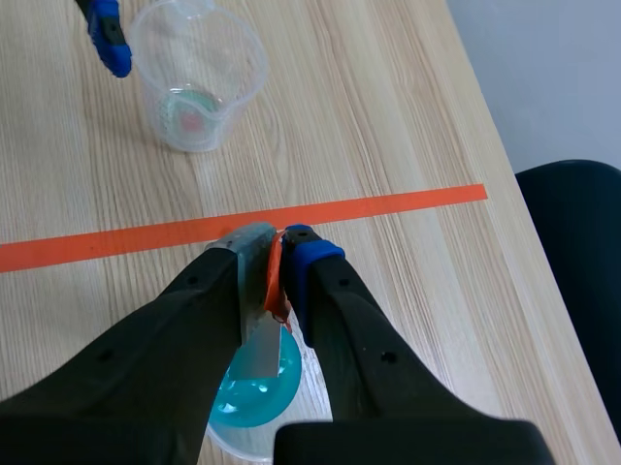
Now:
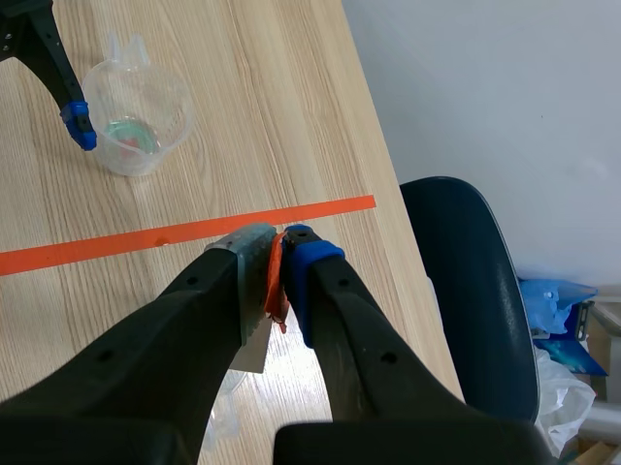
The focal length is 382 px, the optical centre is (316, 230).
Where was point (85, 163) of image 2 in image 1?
[141, 138]
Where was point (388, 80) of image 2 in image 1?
[478, 70]
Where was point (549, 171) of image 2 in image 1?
out of view
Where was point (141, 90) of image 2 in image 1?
[206, 57]
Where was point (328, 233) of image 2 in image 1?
[430, 229]
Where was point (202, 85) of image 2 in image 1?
[276, 54]
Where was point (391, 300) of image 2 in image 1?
[514, 318]
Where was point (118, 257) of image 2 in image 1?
[175, 249]
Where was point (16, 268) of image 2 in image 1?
[55, 259]
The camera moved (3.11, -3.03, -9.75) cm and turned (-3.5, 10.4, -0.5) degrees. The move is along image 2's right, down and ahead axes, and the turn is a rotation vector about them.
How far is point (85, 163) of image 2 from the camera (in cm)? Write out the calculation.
Same point in image 1: (141, 138)
Lens distortion: small
Without the rotation = (141, 138) rotated by (3.5, -10.4, 0.5) degrees = (45, 99)
Parallax in y = 99 - 163 = -64 px
Pixels from centre = 99 - 230 = -131 px
Depth = (focal length × move down - pixels from centre × move ahead) / parallax = (382 × (-3.03) - (-131) × (-9.75)) / (-64) = (-1157.46 - 1277.25) / (-64) = -2434.71 / (-64) = 38.0 cm
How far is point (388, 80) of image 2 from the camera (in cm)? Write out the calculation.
Same point in image 1: (478, 70)
Lens distortion: small
Without the rotation = (478, 70) rotated by (3.5, -10.4, 0.5) degrees = (406, 53)
Parallax in y = 53 - 80 = -27 px
Pixels from centre = 53 - 230 = -177 px
Depth = (focal length × move down - pixels from centre × move ahead) / parallax = (382 × (-3.03) - (-177) × (-9.75)) / (-27) = (-1157.46 - 1725.75) / (-27) = -2883.21 / (-27) = 106.8 cm
